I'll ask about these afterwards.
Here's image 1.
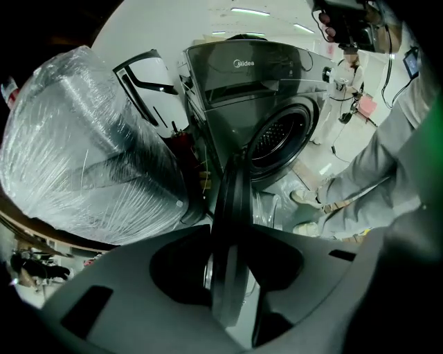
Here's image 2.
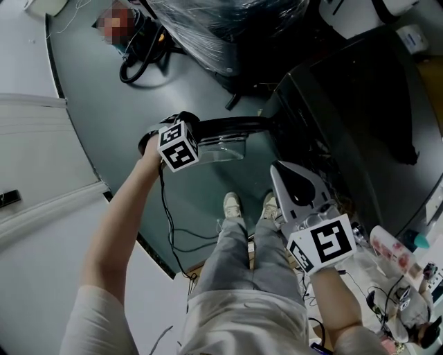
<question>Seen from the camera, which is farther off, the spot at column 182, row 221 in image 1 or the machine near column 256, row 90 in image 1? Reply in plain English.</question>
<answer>Of the spot at column 182, row 221 in image 1 and the machine near column 256, row 90 in image 1, the one farther from the camera is the spot at column 182, row 221 in image 1.</answer>
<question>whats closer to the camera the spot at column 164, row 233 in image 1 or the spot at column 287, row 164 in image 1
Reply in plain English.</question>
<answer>In the depth comparison of the spot at column 164, row 233 in image 1 and the spot at column 287, row 164 in image 1, the closer one is the spot at column 164, row 233 in image 1.</answer>
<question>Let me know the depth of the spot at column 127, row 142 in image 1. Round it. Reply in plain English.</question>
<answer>From the lens, the spot at column 127, row 142 in image 1 is about 27 centimeters away.</answer>
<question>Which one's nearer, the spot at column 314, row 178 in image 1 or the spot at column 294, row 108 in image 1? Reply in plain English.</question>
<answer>Looking at the spot at column 314, row 178 in image 1 and the spot at column 294, row 108 in image 1, the camera sits closer to the spot at column 294, row 108 in image 1.</answer>
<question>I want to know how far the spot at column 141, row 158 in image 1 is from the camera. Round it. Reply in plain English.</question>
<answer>The z-distance from the camera to the spot at column 141, row 158 in image 1 is 33 centimeters.</answer>
